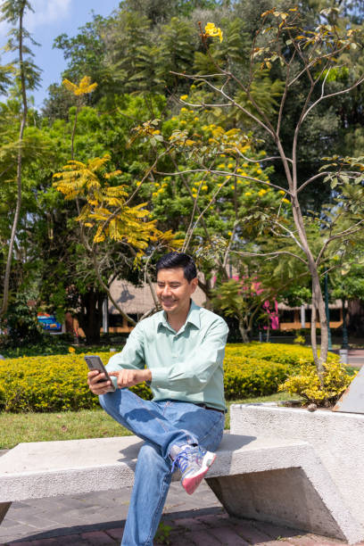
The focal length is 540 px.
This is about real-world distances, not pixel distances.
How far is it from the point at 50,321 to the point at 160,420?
41.2 meters

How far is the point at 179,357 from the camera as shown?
10.6ft

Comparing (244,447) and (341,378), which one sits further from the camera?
(341,378)

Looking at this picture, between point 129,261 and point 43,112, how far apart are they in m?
10.4

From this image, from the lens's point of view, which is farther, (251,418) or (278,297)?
(278,297)

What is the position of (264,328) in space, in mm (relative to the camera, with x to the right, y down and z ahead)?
(3202, 2164, 20922)

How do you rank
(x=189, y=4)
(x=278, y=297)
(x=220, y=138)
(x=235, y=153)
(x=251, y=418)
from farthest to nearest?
(x=189, y=4)
(x=278, y=297)
(x=235, y=153)
(x=220, y=138)
(x=251, y=418)

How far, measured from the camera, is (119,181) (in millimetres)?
15547

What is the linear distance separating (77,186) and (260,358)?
500 centimetres

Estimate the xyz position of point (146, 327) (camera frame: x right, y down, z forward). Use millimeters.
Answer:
(-216, 336, 3307)

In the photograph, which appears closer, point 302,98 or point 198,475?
point 198,475

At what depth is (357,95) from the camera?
2150 centimetres

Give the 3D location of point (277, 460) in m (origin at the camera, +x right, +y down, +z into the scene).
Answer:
(0.57, 1.12, 3.22)

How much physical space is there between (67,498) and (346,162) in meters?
4.03

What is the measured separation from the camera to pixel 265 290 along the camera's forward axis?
43.1 ft

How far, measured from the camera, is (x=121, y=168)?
53.0ft

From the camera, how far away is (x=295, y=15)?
5.21m

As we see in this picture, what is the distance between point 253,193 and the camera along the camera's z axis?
1457 centimetres

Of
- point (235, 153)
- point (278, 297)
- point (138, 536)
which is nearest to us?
point (138, 536)

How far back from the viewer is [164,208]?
14789mm

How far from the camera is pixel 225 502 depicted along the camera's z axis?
387 centimetres

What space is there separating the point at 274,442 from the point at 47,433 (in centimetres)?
339

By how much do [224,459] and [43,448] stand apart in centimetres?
111
